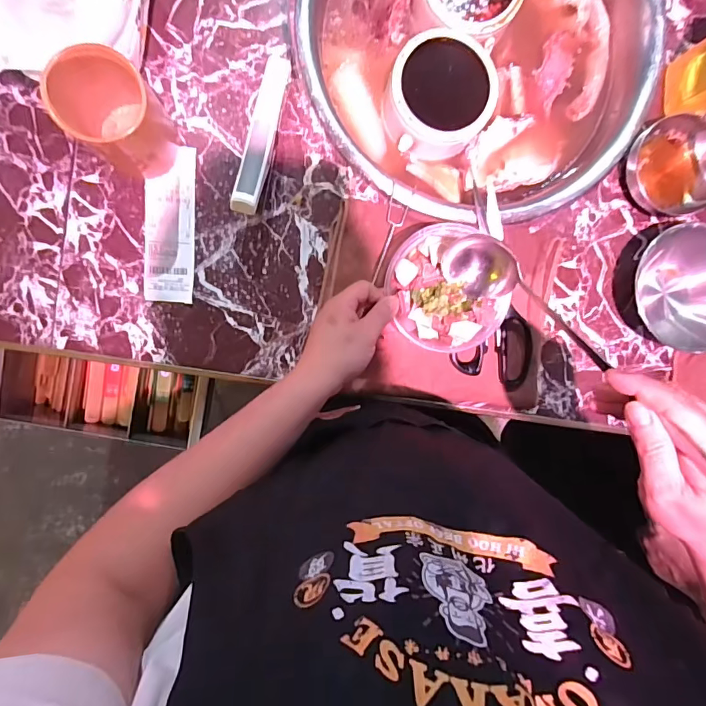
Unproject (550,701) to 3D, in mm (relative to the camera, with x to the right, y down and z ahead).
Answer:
(87, 154, 203)

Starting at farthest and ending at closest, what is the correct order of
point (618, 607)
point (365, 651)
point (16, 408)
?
1. point (16, 408)
2. point (618, 607)
3. point (365, 651)

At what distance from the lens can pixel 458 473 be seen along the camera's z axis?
1.132ft

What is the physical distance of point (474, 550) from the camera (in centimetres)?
27.5

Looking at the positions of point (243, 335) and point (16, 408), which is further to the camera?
point (16, 408)

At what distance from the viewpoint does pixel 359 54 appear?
0.58 meters

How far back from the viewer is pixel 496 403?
0.59 metres

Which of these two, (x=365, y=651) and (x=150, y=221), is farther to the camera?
(x=150, y=221)

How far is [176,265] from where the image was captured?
1.768ft

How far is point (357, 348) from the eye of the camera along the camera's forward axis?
0.44 m

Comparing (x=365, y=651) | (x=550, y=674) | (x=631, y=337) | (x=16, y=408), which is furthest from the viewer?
(x=16, y=408)

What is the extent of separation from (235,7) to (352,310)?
377mm

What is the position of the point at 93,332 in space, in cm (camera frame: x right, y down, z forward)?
(-30.5, -2.5, 54.0)

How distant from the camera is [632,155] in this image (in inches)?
21.80

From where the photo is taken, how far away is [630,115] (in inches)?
22.83

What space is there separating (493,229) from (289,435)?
342mm

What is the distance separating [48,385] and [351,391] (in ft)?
1.51

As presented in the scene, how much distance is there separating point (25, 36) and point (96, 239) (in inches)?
7.71

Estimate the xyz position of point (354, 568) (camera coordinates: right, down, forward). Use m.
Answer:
(0.001, 0.113, 0.241)

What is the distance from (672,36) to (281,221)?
53.8cm

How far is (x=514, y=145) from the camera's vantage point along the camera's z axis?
1.994 feet

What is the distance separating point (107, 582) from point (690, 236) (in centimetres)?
70.9
